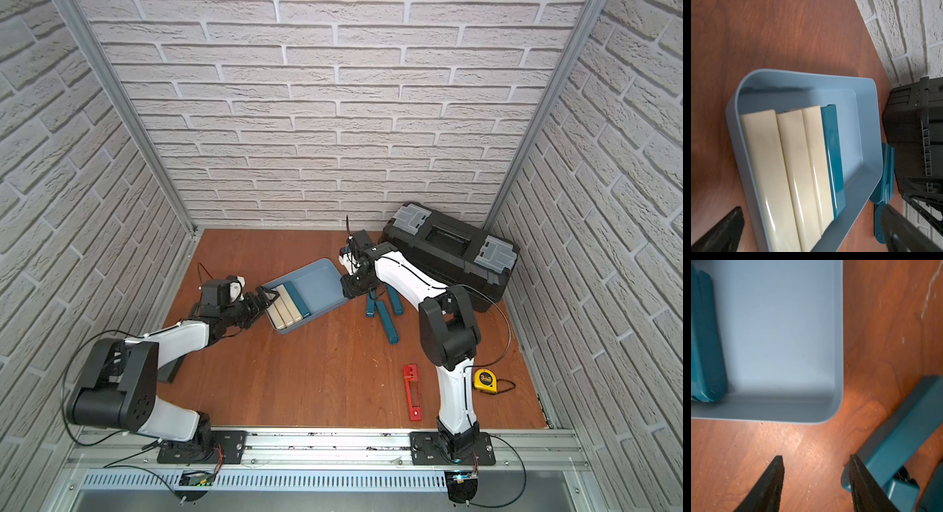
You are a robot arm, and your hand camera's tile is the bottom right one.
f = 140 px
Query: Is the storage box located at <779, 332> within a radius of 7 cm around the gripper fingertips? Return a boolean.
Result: False
